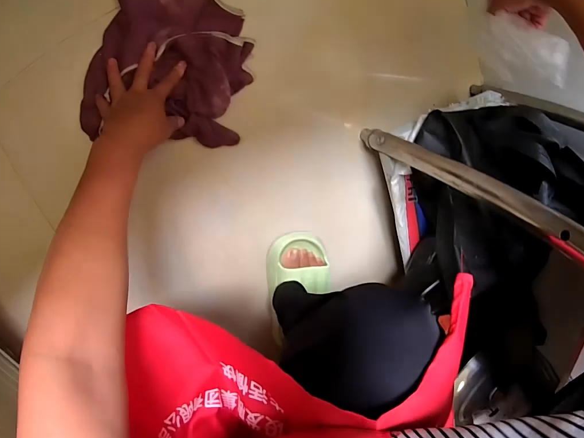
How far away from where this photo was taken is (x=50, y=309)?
0.198 metres

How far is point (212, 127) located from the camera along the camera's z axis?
468 millimetres

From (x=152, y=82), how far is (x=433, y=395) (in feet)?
1.516

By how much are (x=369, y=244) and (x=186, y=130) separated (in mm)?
400

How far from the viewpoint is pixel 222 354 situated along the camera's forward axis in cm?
37.6

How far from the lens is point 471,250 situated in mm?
447

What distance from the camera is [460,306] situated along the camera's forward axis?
0.255 m

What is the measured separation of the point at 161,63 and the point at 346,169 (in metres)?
0.338

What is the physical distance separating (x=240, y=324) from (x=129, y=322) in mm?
336

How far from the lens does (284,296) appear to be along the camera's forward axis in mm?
566

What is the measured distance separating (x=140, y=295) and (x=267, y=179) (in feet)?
0.963

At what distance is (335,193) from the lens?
59.7 cm

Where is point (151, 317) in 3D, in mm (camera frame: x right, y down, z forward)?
(-151, 101, 344)

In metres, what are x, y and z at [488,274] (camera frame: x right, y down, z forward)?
(0.280, 0.072, 0.442)

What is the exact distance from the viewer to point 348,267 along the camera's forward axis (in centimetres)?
66.8

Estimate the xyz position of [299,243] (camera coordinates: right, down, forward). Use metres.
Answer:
(0.013, 0.041, 0.583)

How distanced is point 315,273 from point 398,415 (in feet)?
1.249

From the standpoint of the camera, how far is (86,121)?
1.327 ft
